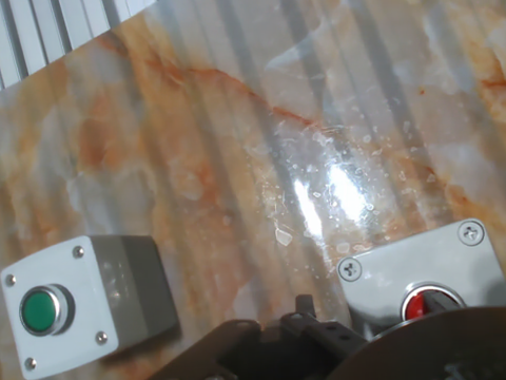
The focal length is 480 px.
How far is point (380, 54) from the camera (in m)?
0.331
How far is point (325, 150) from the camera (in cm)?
33.4
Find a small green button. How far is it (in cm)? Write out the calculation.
Location: (39, 307)
Endpoints: (39, 290), (39, 333)
Size in pixels = 333 - 290 = 43 px
True size ≈ 2.4 cm
Depth = focal length * true size / size in pixels = 480 * 2.4 / 43 = 26.8 cm
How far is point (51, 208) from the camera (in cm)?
38.3
